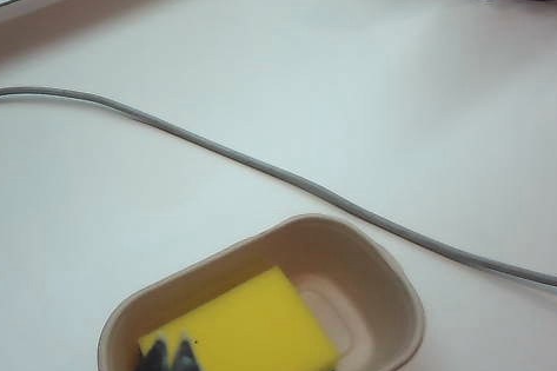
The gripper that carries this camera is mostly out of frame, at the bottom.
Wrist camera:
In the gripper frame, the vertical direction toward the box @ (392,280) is down.
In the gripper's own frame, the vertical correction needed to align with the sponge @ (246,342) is 0.076 m down.
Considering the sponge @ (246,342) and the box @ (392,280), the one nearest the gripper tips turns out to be the sponge.
